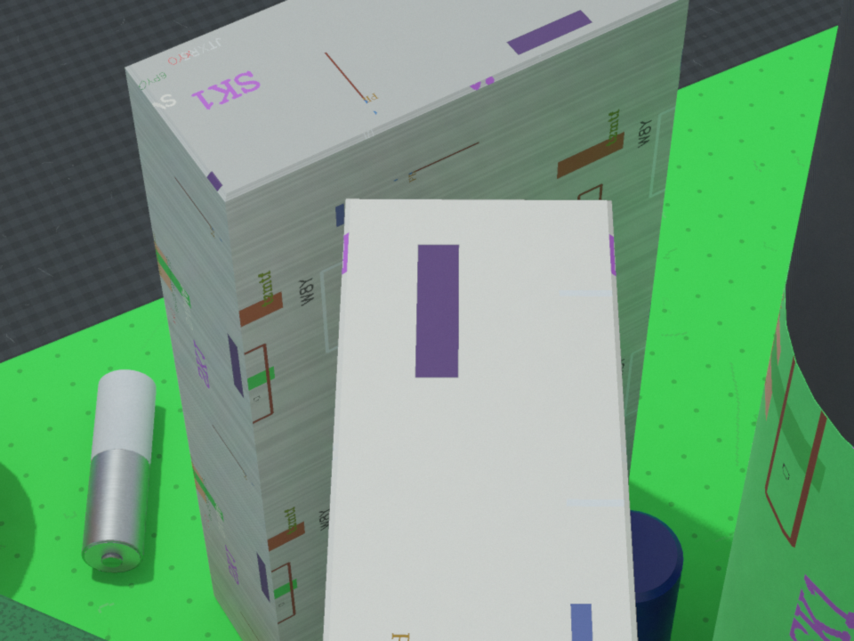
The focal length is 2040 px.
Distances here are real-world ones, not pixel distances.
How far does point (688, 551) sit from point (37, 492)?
158 mm

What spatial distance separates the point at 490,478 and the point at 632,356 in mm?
157

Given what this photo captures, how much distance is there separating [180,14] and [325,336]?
139.3cm

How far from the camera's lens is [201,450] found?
0.420 metres

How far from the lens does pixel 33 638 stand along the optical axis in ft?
1.413

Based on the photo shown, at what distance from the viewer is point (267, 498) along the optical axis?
0.391 metres

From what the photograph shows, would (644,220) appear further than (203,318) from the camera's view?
Yes

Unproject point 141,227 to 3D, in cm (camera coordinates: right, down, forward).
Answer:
(-22.0, -7.2, 157.1)

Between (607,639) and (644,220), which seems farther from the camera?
(644,220)

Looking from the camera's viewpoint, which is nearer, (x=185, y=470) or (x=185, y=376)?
(x=185, y=376)

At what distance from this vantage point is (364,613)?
0.265 meters

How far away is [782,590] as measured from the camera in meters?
0.358

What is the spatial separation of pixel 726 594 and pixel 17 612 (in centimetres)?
15.0

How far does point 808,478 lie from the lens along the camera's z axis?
332mm

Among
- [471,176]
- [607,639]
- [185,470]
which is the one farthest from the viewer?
[185,470]

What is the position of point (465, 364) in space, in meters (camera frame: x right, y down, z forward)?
(0.006, 0.006, 0.291)

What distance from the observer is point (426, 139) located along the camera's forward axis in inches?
13.44

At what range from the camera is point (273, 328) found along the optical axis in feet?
1.163

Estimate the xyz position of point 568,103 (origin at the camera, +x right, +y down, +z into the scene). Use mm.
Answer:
(25, -38, 356)

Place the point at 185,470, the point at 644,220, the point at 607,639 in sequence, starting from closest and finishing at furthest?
the point at 607,639, the point at 644,220, the point at 185,470

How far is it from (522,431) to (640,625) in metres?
0.171

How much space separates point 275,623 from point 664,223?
0.584 feet

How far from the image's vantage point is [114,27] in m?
1.711
